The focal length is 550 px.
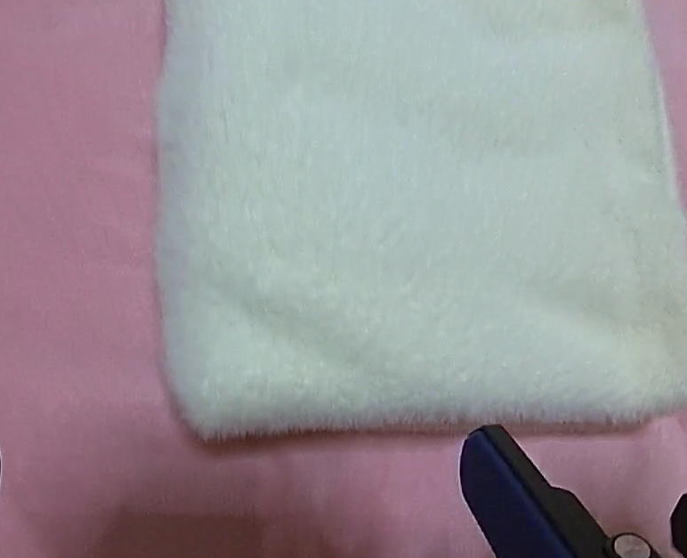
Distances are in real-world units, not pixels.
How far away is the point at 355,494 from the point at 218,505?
2.05 inches

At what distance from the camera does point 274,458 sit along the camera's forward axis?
198 millimetres

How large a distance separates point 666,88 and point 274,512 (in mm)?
308

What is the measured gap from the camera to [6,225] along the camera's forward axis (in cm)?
19.5

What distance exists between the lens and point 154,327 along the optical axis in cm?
19.7

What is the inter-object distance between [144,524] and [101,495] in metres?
0.02

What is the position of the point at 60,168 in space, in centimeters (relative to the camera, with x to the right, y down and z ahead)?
(-11.6, -4.7, 20.5)

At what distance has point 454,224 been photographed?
219 mm

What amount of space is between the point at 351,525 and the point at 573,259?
14.3 centimetres

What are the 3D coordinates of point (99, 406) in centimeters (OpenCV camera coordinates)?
(-9.0, 4.9, 18.8)

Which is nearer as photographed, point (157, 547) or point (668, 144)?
point (157, 547)

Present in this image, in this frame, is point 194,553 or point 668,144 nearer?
point 194,553

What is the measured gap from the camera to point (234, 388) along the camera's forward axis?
0.620 feet

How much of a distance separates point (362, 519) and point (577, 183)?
17.1 cm

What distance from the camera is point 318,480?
0.20 m

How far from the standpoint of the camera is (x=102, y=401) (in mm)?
189

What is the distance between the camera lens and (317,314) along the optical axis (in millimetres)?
197

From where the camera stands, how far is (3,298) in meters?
0.19

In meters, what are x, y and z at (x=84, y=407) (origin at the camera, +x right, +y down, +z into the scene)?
(-0.096, 0.049, 0.187)

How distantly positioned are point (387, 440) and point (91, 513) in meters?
0.12
